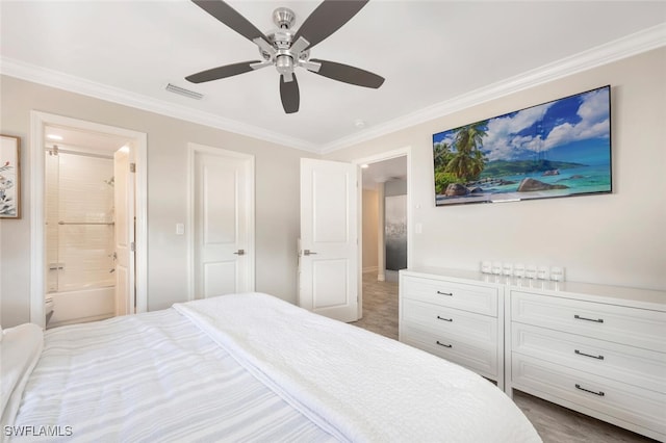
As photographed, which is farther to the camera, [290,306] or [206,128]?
[206,128]

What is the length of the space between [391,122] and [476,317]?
88.2 inches

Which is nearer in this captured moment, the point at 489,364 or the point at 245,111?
the point at 489,364

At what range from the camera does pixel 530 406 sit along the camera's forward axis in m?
1.91

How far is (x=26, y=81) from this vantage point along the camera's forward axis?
2148 millimetres

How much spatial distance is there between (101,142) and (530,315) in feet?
16.9

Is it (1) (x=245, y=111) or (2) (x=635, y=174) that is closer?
(2) (x=635, y=174)

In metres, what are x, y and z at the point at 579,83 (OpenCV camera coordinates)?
(1.84, -1.03, 2.06)

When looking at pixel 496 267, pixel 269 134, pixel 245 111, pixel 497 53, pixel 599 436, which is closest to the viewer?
pixel 599 436

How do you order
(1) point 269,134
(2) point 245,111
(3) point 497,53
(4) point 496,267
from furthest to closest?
(1) point 269,134 → (2) point 245,111 → (4) point 496,267 → (3) point 497,53

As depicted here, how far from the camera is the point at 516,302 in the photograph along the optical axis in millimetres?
1933

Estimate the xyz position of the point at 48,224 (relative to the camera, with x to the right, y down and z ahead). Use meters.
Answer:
(-3.87, 0.04, 3.75)

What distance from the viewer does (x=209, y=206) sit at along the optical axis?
10.4ft

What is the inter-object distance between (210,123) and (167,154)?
1.97 ft

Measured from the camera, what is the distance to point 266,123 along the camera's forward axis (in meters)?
3.30

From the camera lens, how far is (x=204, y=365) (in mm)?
1088

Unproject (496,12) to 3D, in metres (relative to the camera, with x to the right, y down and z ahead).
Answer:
(0.97, -1.23, 1.62)

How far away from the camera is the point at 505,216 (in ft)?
7.87

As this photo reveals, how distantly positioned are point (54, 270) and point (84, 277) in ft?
1.08

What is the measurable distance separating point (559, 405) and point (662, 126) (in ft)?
6.30

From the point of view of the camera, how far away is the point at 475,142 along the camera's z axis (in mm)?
2539

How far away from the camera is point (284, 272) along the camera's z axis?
12.3ft

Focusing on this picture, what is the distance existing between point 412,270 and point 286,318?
1448 mm
